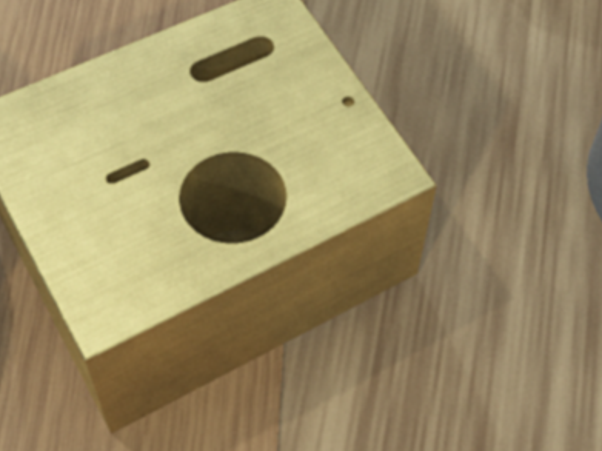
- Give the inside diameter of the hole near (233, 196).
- 38 millimeters
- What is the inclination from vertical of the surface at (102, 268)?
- 90 deg
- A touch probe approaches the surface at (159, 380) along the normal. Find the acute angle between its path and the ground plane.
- 0 deg
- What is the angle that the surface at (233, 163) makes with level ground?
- 90 deg
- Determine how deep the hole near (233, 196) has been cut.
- 57 millimeters
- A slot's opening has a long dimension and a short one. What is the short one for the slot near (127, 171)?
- 5 millimeters
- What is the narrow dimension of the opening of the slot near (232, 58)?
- 11 millimeters
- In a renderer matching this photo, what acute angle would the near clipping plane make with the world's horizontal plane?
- 30 deg
